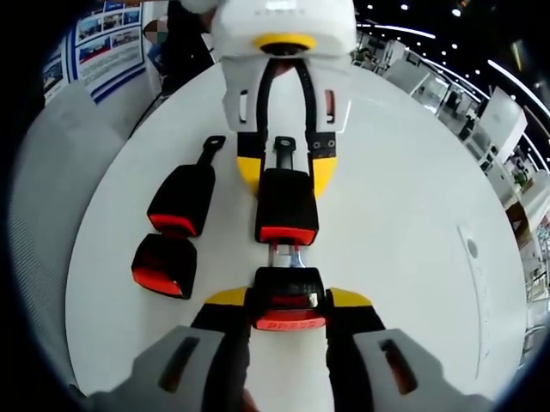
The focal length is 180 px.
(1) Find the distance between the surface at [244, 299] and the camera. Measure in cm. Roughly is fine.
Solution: 9 cm.
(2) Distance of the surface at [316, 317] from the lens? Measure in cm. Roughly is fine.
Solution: 10 cm.
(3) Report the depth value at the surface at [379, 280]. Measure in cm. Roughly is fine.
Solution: 14 cm.
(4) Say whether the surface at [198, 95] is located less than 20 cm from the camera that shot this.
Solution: No.
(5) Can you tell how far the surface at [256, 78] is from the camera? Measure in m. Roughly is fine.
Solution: 0.10 m.
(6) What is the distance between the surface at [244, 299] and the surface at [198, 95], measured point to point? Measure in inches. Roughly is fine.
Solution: 18 in.
